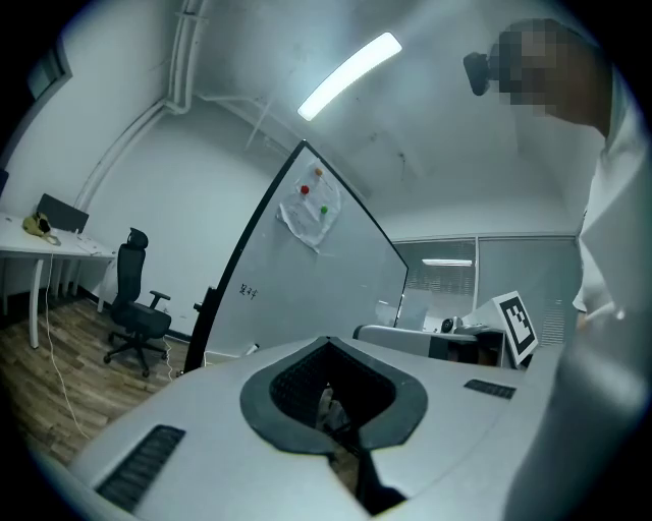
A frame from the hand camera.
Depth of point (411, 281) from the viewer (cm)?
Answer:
roughly 181.7 centimetres
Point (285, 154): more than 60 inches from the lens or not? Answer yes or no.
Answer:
yes
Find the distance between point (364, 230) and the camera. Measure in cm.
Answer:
roughly 74.7 centimetres
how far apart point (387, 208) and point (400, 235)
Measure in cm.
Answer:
roughly 66.8 centimetres
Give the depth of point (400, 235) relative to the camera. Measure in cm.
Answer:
roughly 214.9 centimetres
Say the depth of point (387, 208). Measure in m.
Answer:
roughly 2.516 metres
